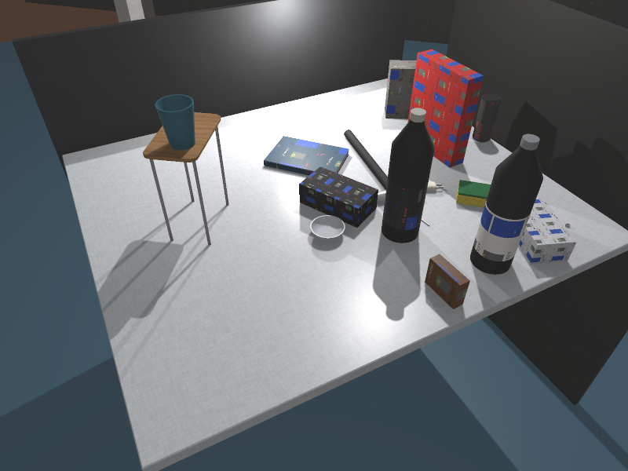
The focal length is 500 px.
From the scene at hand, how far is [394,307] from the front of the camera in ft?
3.311

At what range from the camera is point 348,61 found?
5.531 ft

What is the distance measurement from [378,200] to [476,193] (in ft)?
0.792

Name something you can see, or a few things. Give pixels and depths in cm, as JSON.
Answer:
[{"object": "bottle", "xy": [407, 180], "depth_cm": 103.4}, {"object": "box", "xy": [446, 103], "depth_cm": 130.4}]

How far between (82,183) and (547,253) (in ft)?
3.811

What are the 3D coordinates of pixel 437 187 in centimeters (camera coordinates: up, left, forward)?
(12.5, -32.1, 129.5)

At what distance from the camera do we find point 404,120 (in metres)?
1.577

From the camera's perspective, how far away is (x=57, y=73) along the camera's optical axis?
1293 millimetres

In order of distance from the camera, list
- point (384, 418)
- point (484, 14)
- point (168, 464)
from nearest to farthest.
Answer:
point (168, 464) < point (484, 14) < point (384, 418)

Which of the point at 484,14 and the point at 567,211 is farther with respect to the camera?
the point at 484,14

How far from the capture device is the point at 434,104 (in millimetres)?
1344

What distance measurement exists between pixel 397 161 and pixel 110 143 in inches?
35.54

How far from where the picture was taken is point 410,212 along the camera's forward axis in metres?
1.091

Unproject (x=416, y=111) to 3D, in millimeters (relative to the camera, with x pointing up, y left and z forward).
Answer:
(244, -201, 978)

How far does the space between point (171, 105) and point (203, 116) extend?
11.8 cm

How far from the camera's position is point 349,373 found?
0.897 metres

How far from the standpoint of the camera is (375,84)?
69.67 inches
